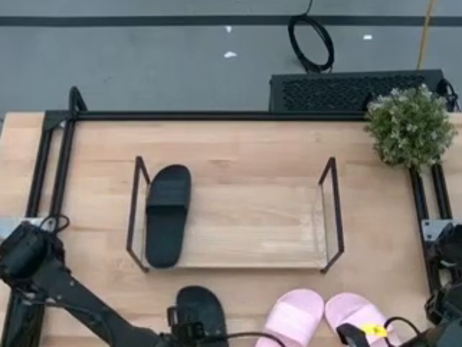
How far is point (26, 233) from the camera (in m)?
0.693
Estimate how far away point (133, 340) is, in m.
0.621
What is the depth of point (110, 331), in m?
0.623
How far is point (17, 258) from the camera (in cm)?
67.3
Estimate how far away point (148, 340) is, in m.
0.622
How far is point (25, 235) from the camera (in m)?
0.692
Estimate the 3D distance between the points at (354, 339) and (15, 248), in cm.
49.9
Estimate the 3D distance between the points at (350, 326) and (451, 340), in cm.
12.2
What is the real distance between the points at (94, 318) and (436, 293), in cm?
48.9
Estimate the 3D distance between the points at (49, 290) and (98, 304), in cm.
6.9
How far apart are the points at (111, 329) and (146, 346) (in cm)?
5.3
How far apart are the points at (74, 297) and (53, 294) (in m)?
0.027
